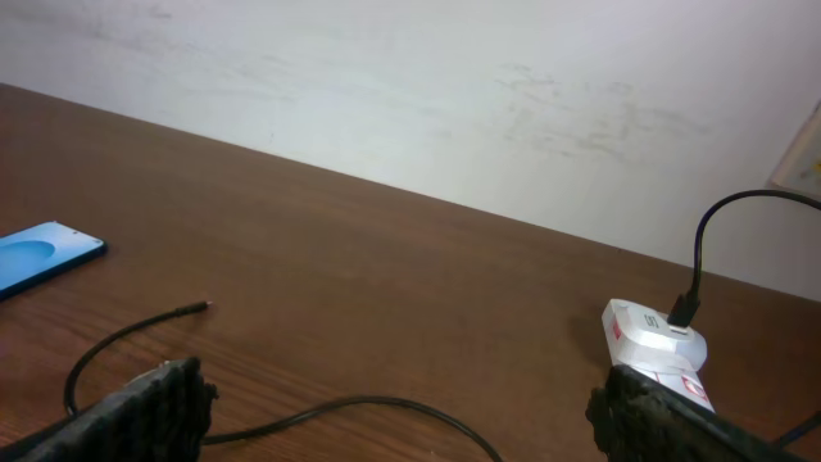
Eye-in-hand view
Horizontally, the phone seen at (49,248) is offset from the gripper to the left.
